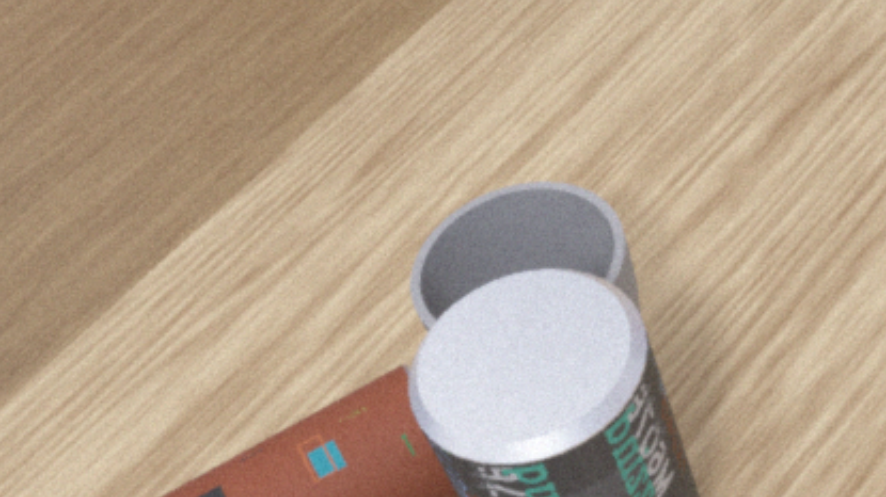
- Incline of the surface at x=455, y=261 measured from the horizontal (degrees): 88°
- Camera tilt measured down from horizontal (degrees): 42°
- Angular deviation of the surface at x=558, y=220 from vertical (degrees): 3°
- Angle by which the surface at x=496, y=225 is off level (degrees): 88°
